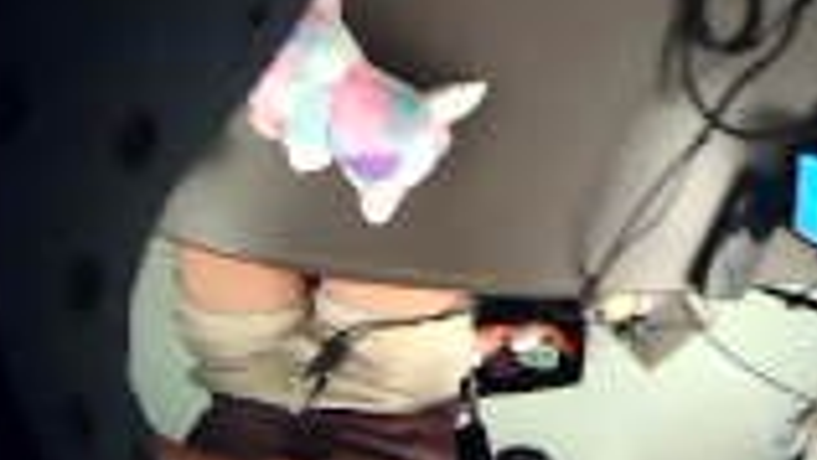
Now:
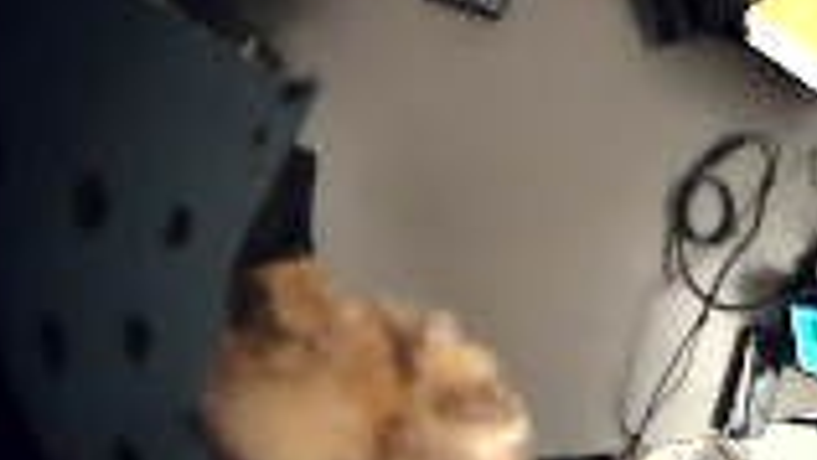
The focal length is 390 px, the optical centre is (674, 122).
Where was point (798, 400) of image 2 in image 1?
[780, 272]
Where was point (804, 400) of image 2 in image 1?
[786, 272]
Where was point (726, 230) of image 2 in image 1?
[746, 38]
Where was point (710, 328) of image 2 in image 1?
[708, 154]
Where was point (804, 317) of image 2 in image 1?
[815, 169]
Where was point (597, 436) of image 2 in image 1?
[549, 275]
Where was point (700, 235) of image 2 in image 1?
[715, 36]
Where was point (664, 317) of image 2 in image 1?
[653, 134]
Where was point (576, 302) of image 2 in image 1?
[541, 93]
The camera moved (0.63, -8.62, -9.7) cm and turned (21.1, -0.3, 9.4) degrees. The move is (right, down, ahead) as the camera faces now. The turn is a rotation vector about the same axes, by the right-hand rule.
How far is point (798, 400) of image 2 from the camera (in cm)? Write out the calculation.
Same point in image 1: (780, 272)
Lens distortion: too large to triangulate
Estimated depth ≈ 50.7 cm
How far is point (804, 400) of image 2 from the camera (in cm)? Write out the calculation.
Same point in image 1: (786, 272)
Lens distortion: too large to triangulate
Estimated depth ≈ 51.2 cm
